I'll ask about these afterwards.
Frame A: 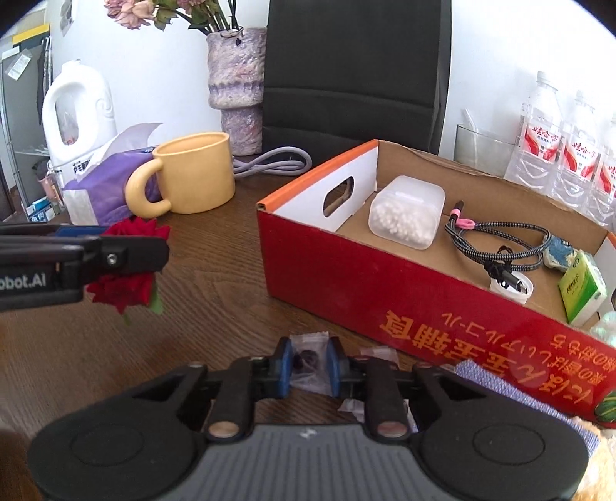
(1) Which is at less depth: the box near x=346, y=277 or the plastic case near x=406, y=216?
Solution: box
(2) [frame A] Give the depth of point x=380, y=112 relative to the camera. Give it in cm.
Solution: 29.9
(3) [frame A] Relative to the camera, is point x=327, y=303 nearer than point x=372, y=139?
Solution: yes
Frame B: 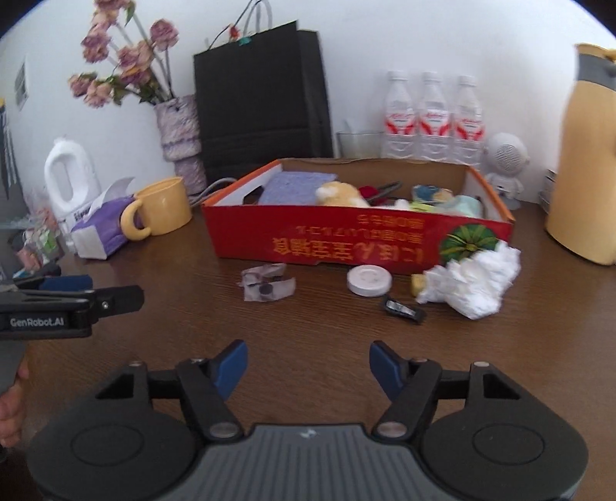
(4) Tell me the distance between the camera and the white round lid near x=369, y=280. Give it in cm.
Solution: 26.2
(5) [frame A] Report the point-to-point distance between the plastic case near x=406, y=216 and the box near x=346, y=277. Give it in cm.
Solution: 12.6
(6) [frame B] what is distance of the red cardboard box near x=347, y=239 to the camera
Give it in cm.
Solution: 27.3
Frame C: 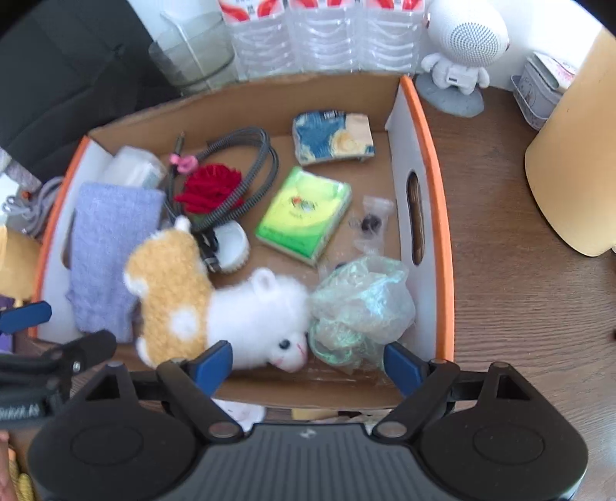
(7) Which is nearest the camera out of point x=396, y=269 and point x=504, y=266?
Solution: point x=396, y=269
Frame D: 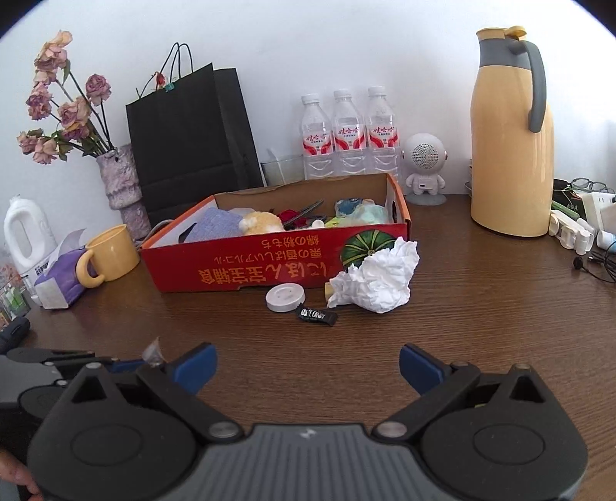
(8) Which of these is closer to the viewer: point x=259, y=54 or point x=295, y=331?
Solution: point x=295, y=331
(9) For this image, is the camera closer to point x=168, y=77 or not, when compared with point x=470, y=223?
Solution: no
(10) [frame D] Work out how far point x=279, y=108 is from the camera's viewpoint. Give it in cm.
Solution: 51.4
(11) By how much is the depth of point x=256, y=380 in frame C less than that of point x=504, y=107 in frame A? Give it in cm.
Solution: 10.0
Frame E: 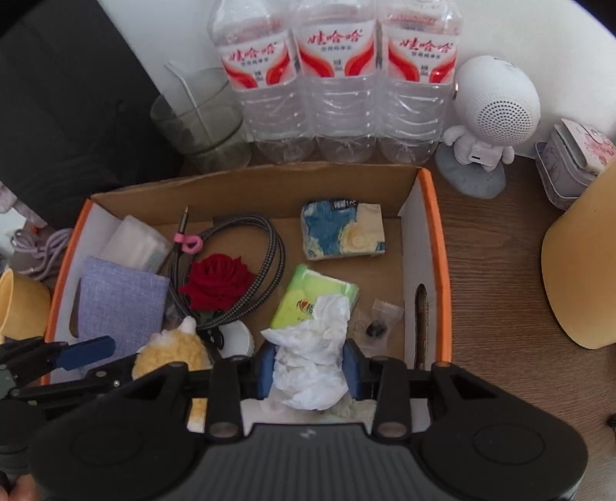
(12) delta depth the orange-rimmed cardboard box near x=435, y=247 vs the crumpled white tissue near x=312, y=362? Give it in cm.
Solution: 3.0
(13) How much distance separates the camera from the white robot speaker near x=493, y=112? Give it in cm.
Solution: 16.0
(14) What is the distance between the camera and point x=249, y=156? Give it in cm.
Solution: 29.3
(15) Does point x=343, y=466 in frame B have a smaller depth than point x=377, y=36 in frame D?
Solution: yes
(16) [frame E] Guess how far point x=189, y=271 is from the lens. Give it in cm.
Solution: 24.9
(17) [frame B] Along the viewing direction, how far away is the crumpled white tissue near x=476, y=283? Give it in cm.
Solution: 19.6
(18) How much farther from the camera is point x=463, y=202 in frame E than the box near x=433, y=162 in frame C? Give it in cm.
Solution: 9.5
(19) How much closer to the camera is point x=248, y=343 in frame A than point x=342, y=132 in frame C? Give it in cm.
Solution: 4.2
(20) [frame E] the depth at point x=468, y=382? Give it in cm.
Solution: 7.4
